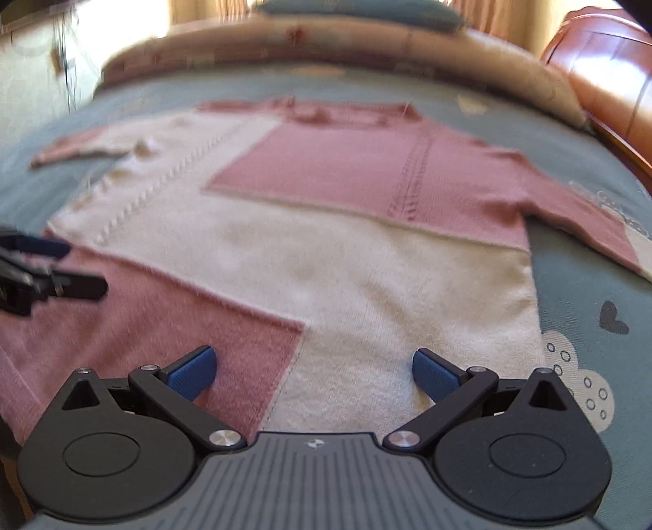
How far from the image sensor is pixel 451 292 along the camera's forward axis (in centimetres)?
17.3

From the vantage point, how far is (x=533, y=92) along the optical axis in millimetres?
576

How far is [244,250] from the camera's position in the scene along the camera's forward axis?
198 mm

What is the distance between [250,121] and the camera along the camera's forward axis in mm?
379

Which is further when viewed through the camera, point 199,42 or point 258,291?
point 199,42

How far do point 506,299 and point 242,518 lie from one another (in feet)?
0.624

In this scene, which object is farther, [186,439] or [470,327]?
[470,327]

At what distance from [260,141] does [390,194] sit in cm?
17.9

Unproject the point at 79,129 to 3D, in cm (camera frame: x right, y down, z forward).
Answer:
(-57.0, -36.3, 50.0)

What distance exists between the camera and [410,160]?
0.285 m

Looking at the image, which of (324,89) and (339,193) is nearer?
(339,193)

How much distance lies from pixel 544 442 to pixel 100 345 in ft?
0.685

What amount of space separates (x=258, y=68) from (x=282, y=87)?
318 millimetres

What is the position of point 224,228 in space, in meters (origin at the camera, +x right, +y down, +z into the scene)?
(-0.066, -0.037, 0.214)

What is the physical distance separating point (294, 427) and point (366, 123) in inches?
14.38

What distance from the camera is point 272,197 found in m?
0.238

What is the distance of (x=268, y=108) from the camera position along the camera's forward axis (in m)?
0.419

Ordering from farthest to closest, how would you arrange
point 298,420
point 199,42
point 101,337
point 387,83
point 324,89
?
point 199,42 > point 387,83 > point 324,89 > point 101,337 > point 298,420

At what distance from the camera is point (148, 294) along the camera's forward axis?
0.564ft

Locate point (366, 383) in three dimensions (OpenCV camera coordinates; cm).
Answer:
(2.5, 4.9, 13.7)

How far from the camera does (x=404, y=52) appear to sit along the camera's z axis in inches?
25.65

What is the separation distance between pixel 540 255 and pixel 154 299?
288 mm

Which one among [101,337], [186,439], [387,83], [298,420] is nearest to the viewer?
[186,439]
